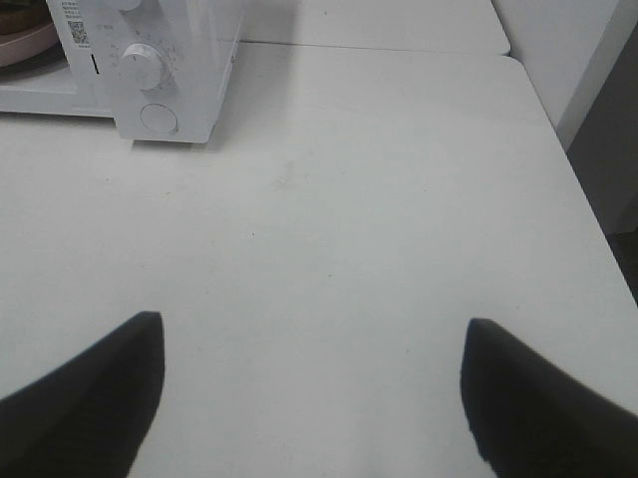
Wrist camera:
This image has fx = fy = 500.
How much farther into the scene does the point at (66, 86) lie than the point at (298, 305) (cm)? Format: JSON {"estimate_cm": 10.0}
Camera-to-point at (292, 90) range (cm)? Format: JSON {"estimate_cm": 61.1}
camera to the point at (339, 189) distance pls
Report lengths in cm. Format: JSON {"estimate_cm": 49.8}
what is distance of the point at (526, 436) to the camera
Report lengths in cm. Format: JSON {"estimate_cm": 9.0}
is the point at (167, 240) further away than 20 centimetres from cam
Format: JSON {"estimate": true}
